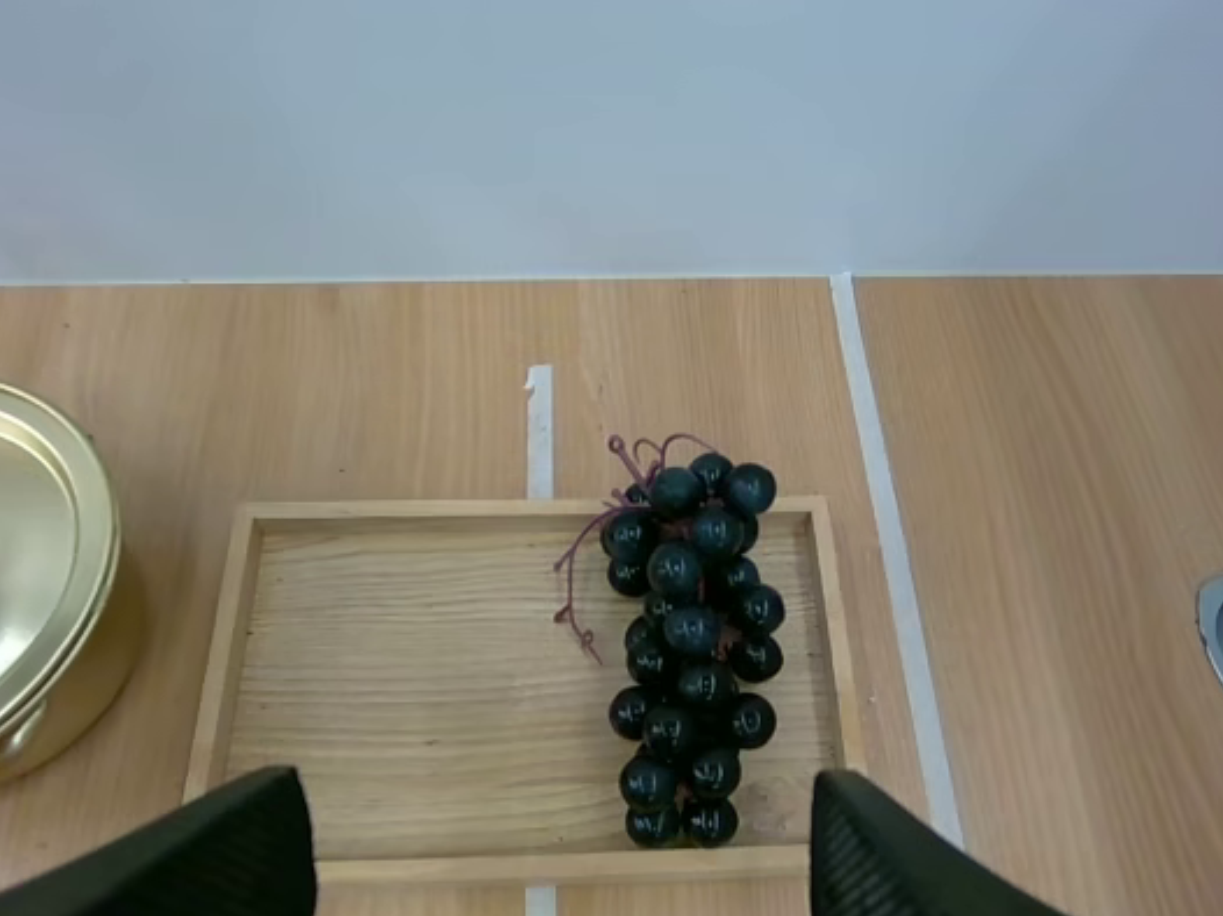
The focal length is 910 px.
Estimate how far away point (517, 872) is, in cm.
33.3
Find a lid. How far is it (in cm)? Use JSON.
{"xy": [12, 501], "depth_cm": 33.5}
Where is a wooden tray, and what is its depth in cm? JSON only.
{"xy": [394, 659], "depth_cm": 37.9}
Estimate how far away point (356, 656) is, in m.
0.378
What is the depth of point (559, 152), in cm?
41.3
